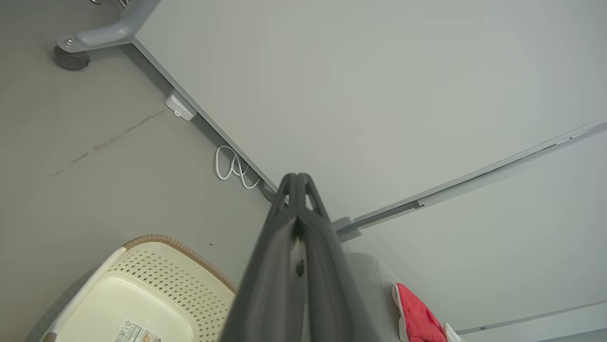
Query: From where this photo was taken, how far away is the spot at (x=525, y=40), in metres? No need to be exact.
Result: Around 0.54 m
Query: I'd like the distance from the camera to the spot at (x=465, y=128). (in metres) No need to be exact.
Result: Around 0.68 m
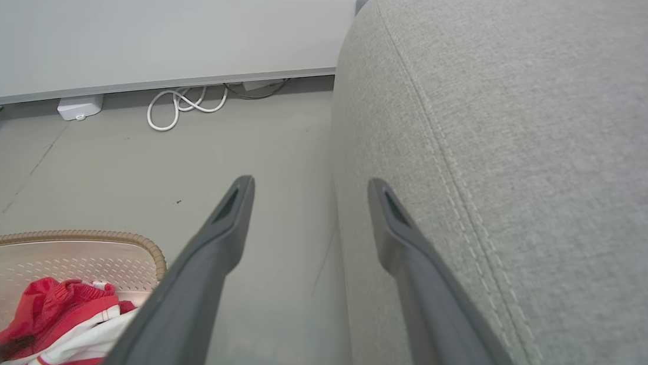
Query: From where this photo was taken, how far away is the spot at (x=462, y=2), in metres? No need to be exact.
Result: Around 0.24 m
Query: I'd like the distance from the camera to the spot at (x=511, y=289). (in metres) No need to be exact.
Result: Around 0.11 m
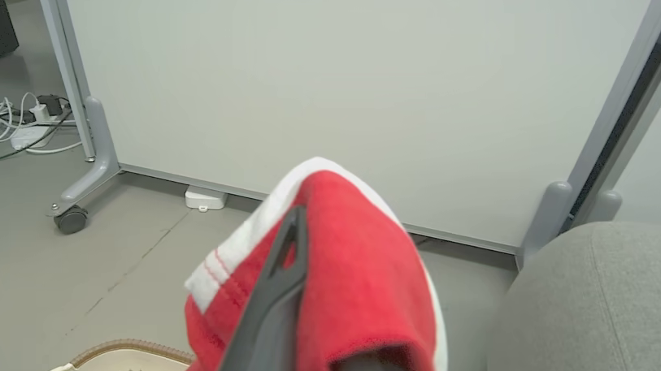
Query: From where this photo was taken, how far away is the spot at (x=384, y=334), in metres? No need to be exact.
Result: Around 0.06 m
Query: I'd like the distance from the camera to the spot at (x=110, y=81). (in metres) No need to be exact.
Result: Around 0.81 m
